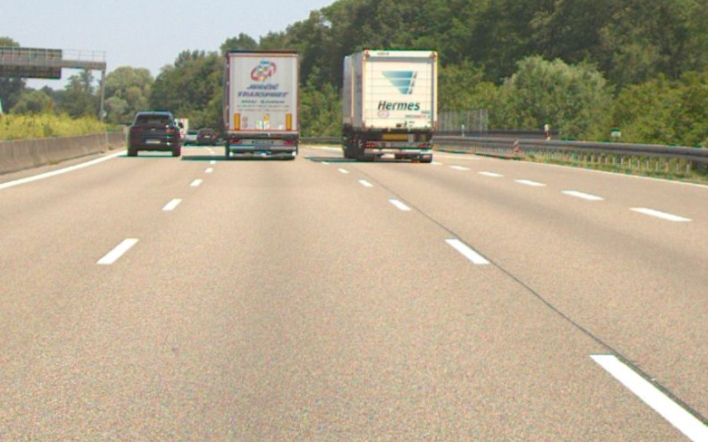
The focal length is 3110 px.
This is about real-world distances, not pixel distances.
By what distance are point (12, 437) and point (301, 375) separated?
12.3 ft

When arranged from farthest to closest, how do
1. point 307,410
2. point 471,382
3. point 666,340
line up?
point 666,340
point 471,382
point 307,410

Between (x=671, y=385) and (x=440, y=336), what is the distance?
3785 millimetres

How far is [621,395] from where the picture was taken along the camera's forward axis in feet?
54.5

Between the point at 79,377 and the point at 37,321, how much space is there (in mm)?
4510

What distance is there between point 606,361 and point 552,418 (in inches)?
139

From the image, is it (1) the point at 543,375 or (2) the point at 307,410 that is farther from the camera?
(1) the point at 543,375

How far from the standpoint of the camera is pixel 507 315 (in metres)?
22.7

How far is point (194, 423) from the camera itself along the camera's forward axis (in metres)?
15.1

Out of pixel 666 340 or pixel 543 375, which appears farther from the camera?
pixel 666 340

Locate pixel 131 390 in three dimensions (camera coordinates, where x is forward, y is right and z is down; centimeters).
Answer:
(1672, -119, 91)

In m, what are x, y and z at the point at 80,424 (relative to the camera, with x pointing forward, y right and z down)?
(15.00, -1.32, 0.98)

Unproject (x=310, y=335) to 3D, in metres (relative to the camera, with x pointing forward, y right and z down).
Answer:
(20.67, -0.29, 0.76)

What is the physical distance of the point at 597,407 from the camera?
15.9 meters

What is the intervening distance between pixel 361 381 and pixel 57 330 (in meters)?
4.08

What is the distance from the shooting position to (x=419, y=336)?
2086 centimetres

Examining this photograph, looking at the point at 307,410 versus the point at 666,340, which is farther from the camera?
the point at 666,340

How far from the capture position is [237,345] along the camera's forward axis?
19860mm

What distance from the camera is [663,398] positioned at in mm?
16360

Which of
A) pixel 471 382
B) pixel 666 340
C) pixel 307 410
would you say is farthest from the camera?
pixel 666 340

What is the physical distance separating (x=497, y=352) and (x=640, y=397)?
3.10 m

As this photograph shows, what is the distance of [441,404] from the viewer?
52.9 feet

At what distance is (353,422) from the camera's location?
1511 cm
